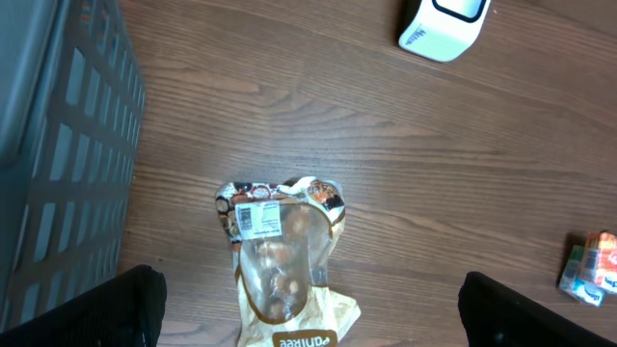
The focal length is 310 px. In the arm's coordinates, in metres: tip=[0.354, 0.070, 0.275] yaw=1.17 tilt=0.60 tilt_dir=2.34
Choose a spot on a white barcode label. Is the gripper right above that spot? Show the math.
White barcode label: pixel (257, 215)
Going straight down, the gripper lands at: (248, 226)
Gap right in the picture ~ 0.010 m
Gap up in the picture ~ 0.012 m
Picture right, in the arm's axes = (cos(yaw), sin(yaw)) = (cos(1.17), sin(1.17)) = (0.390, 0.921)
Picture up, in the arm's axes = (-sin(yaw), cos(yaw)) = (-0.921, 0.390)
Move = gap right * picture right + gap up * picture up = 0.010 * (0.390, 0.921) + 0.012 * (-0.921, 0.390) = (-0.007, 0.014) m
Target = tip + move = (0.354, 0.070) + (-0.007, 0.014) = (0.347, 0.084) m
Length of the move = sqrt((-0.007)**2 + 0.014**2) = 0.016 m
Lined up (within 0.02 m)? 0.016 < 0.02, so yes
